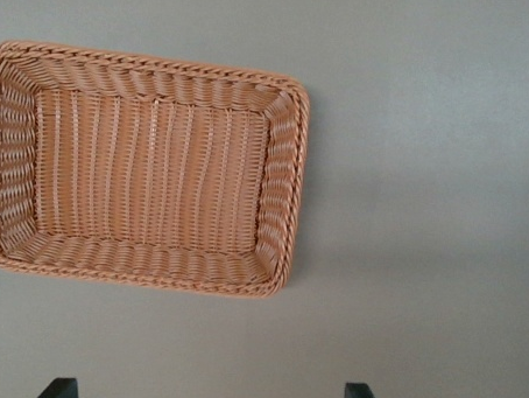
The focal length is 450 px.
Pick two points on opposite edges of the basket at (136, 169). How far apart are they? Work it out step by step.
Physical span ≈ 24.5 cm
Edges: (125, 282), (150, 57)
Apparent span = √((150 - 125)² + (282 - 57)²) = 226 px
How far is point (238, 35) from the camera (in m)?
0.522
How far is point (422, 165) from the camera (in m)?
0.557
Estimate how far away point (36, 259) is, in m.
0.514
